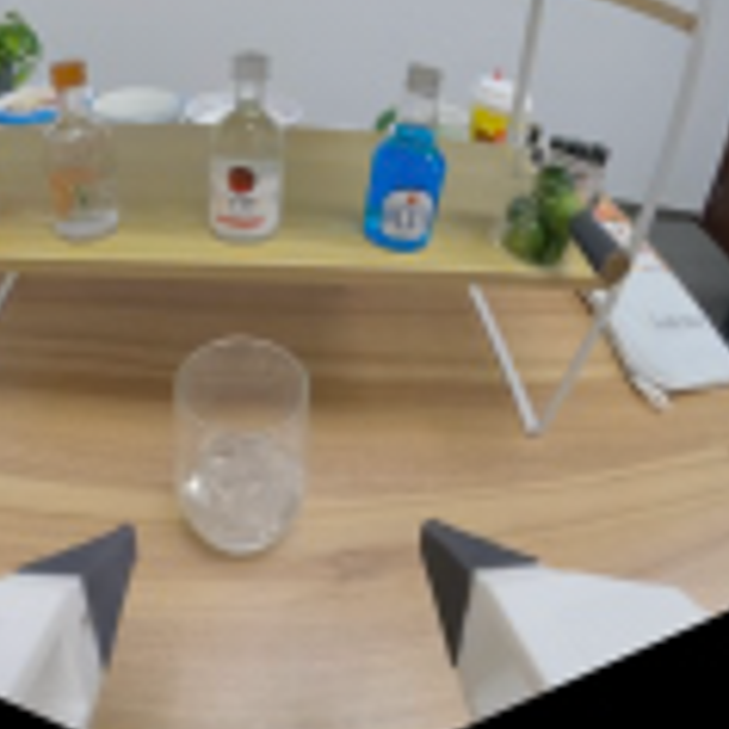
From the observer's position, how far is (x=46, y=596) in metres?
0.08

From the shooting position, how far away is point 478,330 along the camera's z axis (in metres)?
0.51

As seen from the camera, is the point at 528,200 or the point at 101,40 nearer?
the point at 528,200

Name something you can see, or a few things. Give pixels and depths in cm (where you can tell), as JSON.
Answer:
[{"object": "clear vodka bottle", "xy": [244, 157]}, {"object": "blue bottle", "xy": [404, 169], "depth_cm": 26.1}, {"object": "ice-filled glass", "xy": [244, 447]}]

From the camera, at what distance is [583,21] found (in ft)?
5.94

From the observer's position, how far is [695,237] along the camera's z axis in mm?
2522

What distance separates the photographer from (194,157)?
0.35m

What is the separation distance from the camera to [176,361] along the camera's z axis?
16.58 inches

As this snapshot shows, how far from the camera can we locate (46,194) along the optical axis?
28.8 centimetres

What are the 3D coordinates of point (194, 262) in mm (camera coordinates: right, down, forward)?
(-86, -51, 262)

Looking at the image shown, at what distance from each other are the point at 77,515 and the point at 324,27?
6.366 feet

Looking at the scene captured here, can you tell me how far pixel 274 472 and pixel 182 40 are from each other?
6.437 feet

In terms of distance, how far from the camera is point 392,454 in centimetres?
39.5

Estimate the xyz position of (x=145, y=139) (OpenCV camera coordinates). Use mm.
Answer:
(-164, -170, 360)

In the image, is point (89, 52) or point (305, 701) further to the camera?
point (89, 52)

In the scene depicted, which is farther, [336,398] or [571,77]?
[571,77]

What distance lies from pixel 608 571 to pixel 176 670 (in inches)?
11.47

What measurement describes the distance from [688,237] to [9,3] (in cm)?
340.4
